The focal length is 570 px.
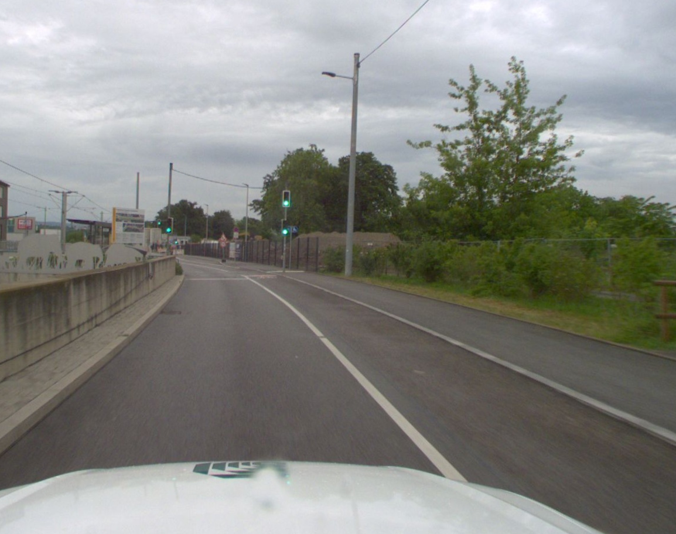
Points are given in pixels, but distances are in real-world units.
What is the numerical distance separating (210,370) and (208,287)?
14.7 meters

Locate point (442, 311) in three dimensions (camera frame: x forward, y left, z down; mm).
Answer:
(13706, -2226, 981)

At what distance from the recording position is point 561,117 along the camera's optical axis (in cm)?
3649

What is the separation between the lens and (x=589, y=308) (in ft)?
46.1

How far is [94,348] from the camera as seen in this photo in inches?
294

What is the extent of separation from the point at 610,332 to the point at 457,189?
81.6 ft

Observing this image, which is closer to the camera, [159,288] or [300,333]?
[300,333]

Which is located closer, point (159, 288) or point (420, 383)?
point (420, 383)

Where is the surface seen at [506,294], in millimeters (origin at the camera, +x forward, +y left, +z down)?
(18178, -4770, 777)

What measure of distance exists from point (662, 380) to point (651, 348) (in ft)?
7.72

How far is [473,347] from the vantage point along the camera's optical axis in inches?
349

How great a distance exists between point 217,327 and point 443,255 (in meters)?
13.5

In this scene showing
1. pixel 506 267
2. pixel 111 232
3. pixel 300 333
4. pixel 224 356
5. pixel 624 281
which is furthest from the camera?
pixel 111 232

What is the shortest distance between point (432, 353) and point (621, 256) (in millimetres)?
6901

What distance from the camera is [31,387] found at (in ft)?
17.0

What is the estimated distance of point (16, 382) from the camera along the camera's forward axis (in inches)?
210

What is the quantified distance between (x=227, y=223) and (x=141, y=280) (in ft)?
140

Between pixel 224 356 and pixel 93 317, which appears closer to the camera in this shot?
pixel 224 356

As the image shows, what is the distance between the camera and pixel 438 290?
2017cm

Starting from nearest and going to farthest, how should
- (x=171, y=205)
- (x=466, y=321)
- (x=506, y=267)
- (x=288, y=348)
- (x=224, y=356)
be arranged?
1. (x=224, y=356)
2. (x=288, y=348)
3. (x=466, y=321)
4. (x=506, y=267)
5. (x=171, y=205)

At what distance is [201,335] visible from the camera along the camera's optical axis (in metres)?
9.46

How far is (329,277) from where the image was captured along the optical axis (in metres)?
27.1

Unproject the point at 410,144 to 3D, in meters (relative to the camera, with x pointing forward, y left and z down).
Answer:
(36.97, -4.23, -7.62)
